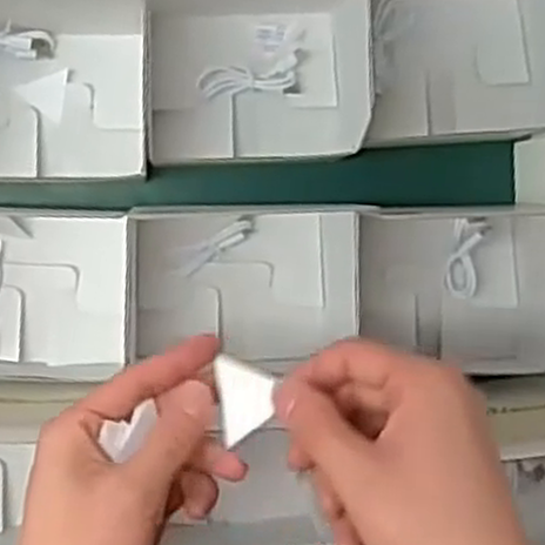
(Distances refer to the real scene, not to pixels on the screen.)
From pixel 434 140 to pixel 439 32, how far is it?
0.264 feet

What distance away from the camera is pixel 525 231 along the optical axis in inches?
28.66

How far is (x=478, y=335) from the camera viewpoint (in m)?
0.71

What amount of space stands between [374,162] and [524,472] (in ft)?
0.84

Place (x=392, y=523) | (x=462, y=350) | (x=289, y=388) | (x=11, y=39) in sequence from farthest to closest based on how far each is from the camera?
(x=462, y=350) → (x=11, y=39) → (x=289, y=388) → (x=392, y=523)

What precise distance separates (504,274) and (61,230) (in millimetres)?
337

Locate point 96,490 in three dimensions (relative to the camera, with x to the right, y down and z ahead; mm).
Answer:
(-79, 97, 410)

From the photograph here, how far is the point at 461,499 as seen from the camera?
1.282 ft

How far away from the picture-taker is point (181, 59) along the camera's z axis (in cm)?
67.1

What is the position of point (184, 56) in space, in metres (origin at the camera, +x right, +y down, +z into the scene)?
(-0.065, -0.161, 0.672)

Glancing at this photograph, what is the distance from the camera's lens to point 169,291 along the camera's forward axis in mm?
682

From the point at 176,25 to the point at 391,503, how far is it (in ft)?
1.33

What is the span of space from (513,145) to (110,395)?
0.42 m

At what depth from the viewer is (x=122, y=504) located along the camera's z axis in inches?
15.93

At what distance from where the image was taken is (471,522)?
0.39m

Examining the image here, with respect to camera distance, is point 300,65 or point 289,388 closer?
point 289,388

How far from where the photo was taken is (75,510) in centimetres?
40.7

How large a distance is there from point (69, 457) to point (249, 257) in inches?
11.86

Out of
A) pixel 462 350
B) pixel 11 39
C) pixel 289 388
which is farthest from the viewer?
pixel 462 350

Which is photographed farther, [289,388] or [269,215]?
[269,215]

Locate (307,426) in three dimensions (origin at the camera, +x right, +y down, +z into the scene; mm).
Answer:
(15, 69, 420)

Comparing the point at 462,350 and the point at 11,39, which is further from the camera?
the point at 462,350

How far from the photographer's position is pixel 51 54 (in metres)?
0.67
